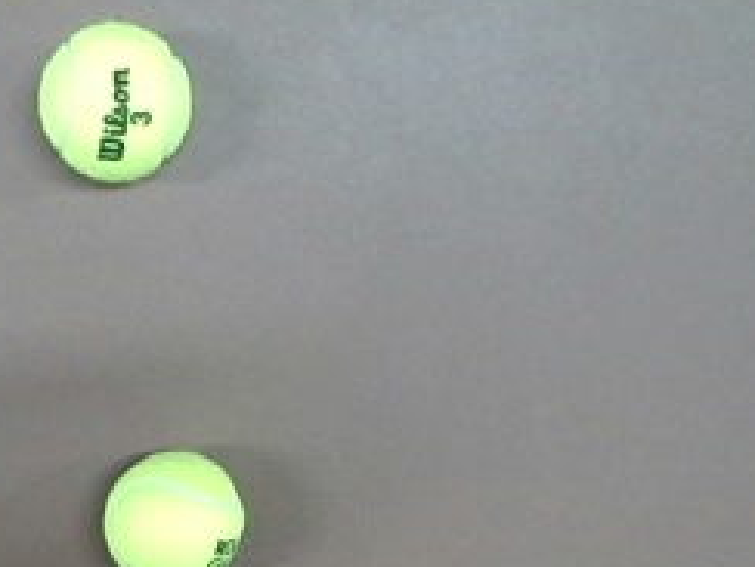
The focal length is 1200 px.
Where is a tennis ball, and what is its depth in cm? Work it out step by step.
Location: (112, 82)
Edges: (62, 154), (169, 46)
Size in the image = √((169 - 62)² + (154 - 46)²) = 152 px
True size ≈ 6.6 cm
Distance = focal length · true size / size in the image = 1200 · 6.6 / 152 = 52.1 cm
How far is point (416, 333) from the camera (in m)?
0.59
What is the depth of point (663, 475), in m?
0.61
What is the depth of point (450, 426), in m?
0.60
